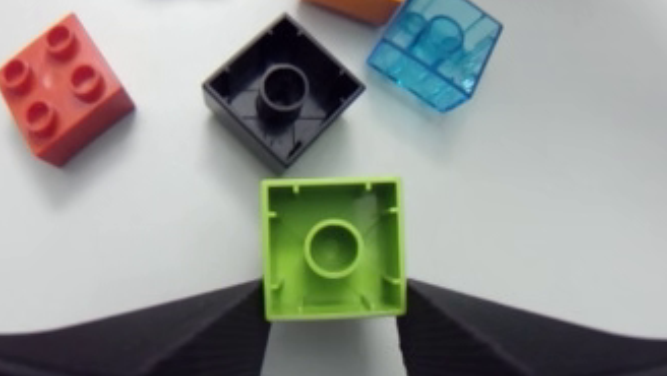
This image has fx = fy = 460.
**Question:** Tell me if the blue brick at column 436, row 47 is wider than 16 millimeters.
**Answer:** yes

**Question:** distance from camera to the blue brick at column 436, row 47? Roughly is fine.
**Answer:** 14 centimeters

